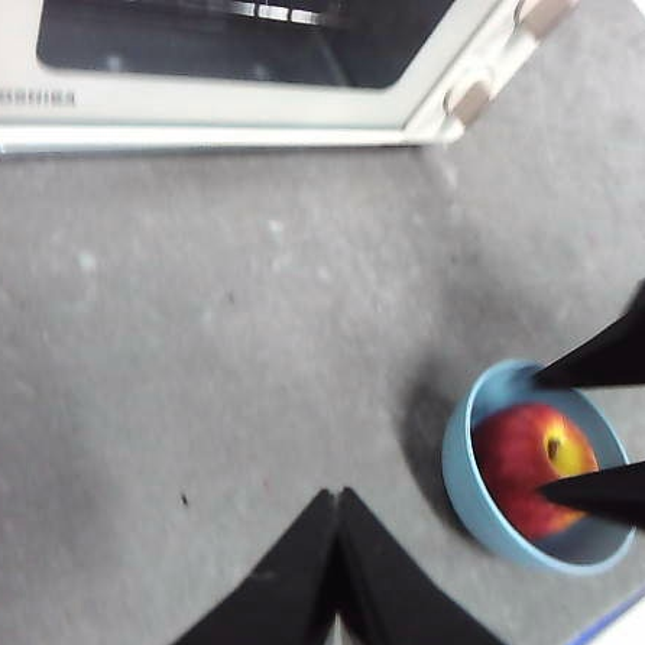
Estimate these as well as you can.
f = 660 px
1. How far back from the lens is the bowl at [592, 545]? Tell me briefly.
Looks like 36.3 centimeters.
2. Align with the apple at [527, 447]: left or right? Tell me briefly.
Confirmed: right.
3. Does the bowl at [592, 545] lie on the left-hand or right-hand side of the gripper? Tell me briefly.
From what I can see, right.
